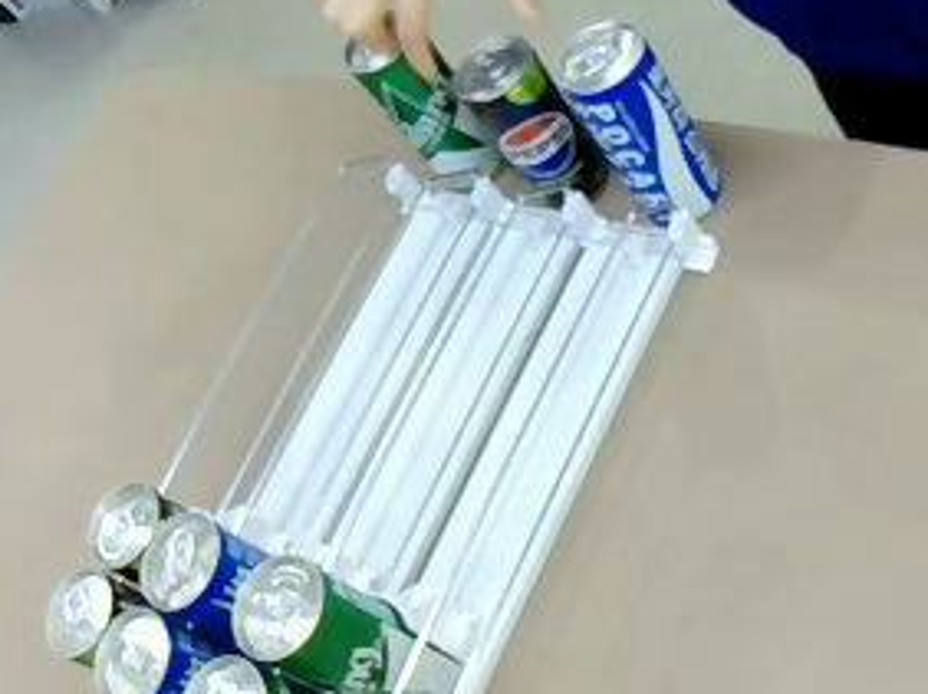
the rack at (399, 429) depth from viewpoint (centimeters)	72
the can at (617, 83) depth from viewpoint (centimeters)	62
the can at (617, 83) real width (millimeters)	50
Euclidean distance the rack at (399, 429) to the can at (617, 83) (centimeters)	25
